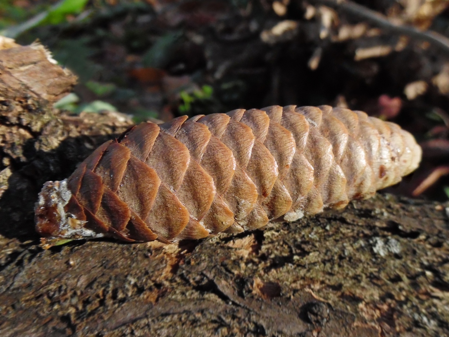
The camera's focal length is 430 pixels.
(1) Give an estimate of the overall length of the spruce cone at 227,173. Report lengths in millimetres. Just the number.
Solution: 120
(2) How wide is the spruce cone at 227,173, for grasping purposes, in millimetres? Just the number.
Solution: 37
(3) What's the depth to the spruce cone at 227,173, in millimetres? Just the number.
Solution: 131
